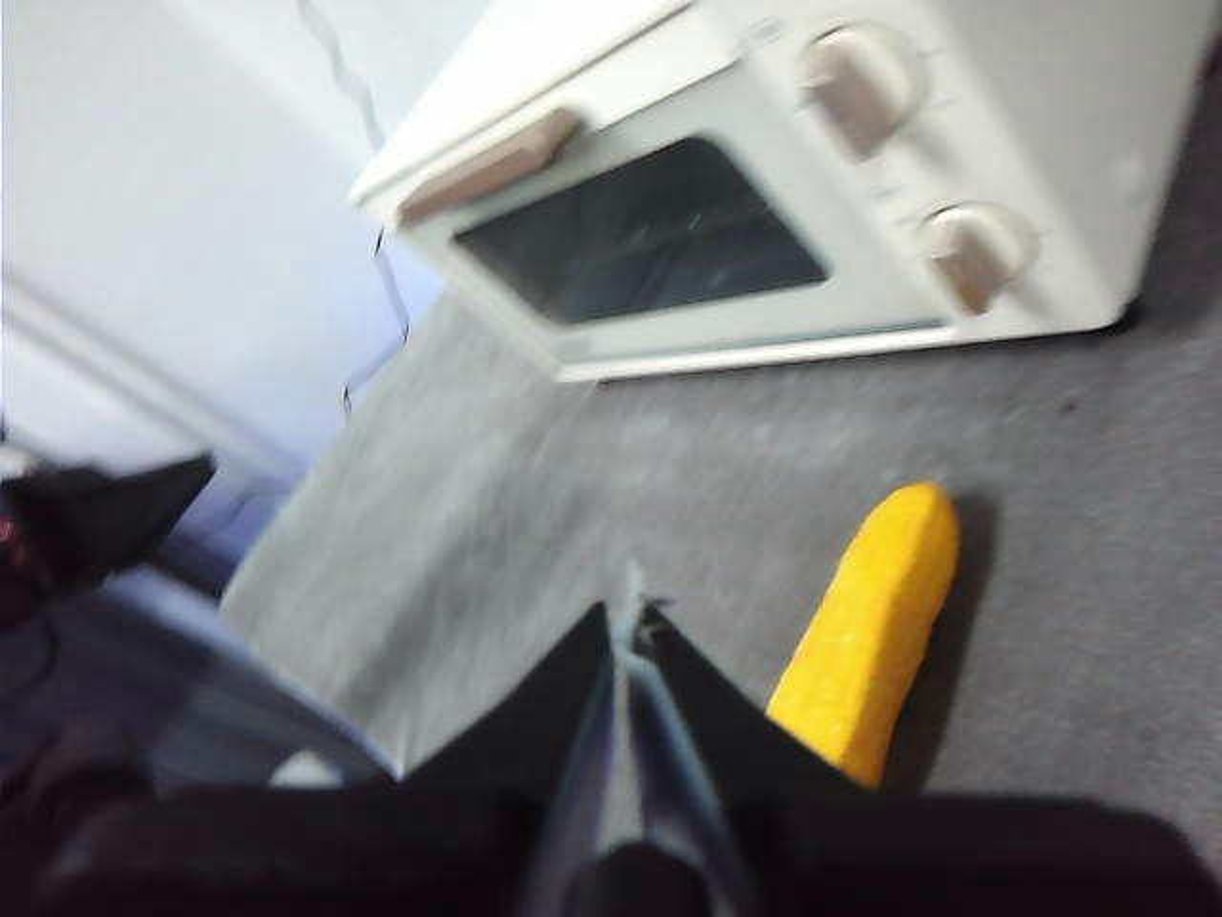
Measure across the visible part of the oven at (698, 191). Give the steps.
Actual size: about 39.2 cm
Endpoints: (350, 191), (1167, 191)
Size in the image = 1167 - 350 = 817 px
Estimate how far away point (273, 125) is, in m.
1.592
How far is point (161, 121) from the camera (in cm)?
153.1
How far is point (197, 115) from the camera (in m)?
1.546
